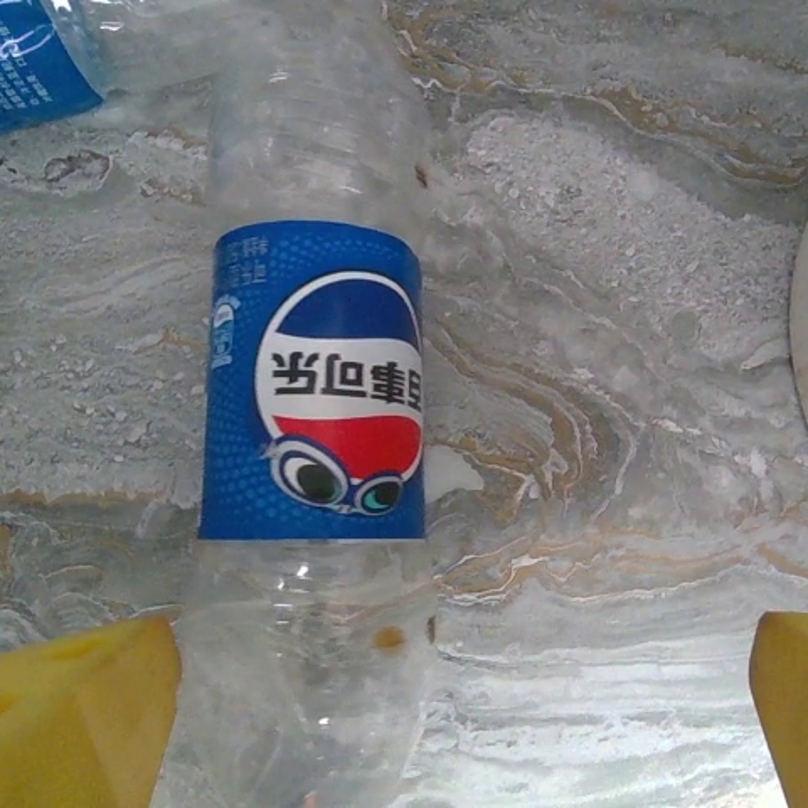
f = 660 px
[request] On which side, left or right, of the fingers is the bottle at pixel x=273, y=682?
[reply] Left.
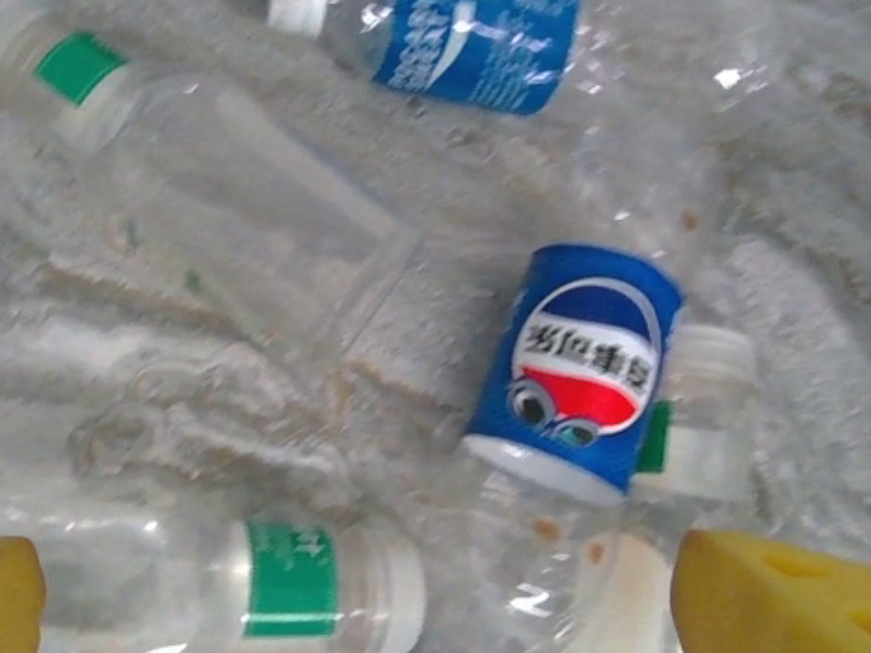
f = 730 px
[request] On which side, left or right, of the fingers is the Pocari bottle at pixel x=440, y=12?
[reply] Right.
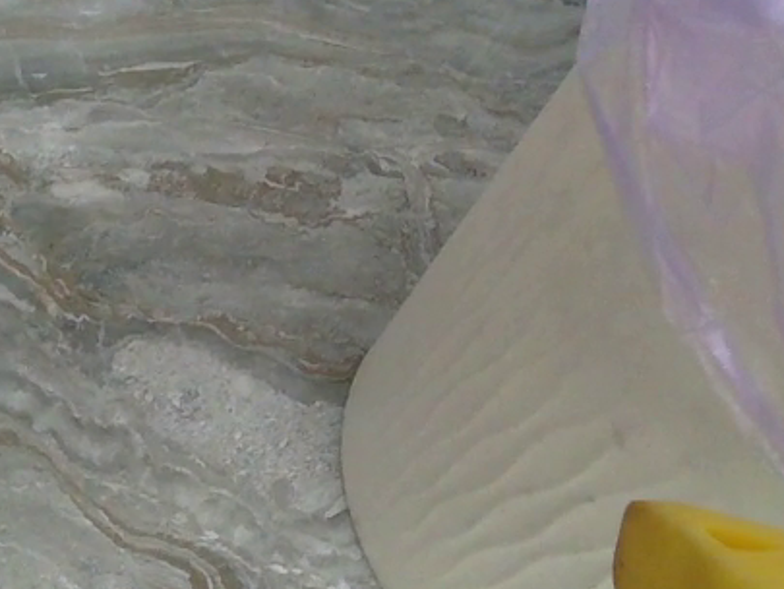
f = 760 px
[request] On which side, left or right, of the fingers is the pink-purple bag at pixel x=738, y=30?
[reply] Right.
